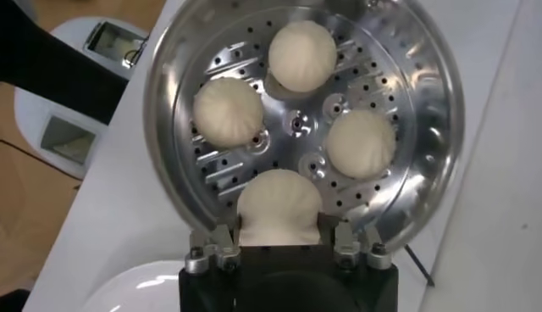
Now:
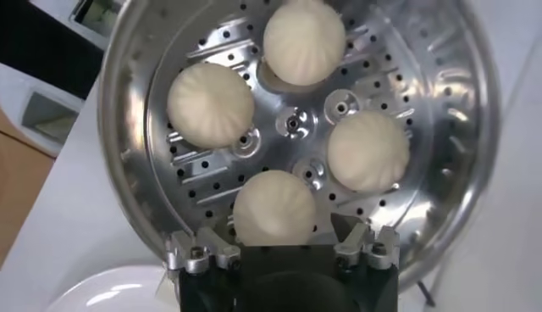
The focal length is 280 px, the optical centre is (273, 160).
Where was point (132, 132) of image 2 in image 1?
[165, 136]
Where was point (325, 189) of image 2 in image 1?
[327, 178]
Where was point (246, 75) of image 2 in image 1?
[256, 85]
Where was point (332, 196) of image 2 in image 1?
[333, 183]
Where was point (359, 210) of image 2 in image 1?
[358, 195]
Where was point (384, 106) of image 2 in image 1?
[372, 105]
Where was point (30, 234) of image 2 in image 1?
[67, 238]
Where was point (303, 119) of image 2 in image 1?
[305, 119]
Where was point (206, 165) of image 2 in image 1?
[225, 162]
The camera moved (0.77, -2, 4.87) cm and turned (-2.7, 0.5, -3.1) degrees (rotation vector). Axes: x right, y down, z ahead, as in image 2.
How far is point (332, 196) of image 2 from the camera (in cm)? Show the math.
In image 1: (333, 183)
Lens distortion: small
Without the rotation = (333, 183) rotated by (2.7, -0.5, 3.1) degrees = (329, 173)
Disparity in y = 173 - 196 = -23 px
Pixels from centre = 173 - 160 = 13 px
Depth = (focal length · move down - pixels from centre · move ahead) / disparity = (280 · (-2) - 13 · 4.87) / (-23) = (-560 - 63.31) / (-23) = -623.31 / (-23) = 27.1 cm
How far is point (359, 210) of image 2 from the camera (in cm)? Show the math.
In image 1: (358, 195)
Lens distortion: small
Without the rotation = (358, 195) rotated by (2.7, -0.5, 3.1) degrees = (353, 186)
Disparity in y = 186 - 210 = -24 px
Pixels from centre = 186 - 160 = 26 px
Depth = (focal length · move down - pixels from centre · move ahead) / disparity = (280 · (-2) - 26 · 4.87) / (-24) = (-560 - 126.62) / (-24) = -686.62 / (-24) = 28.6 cm
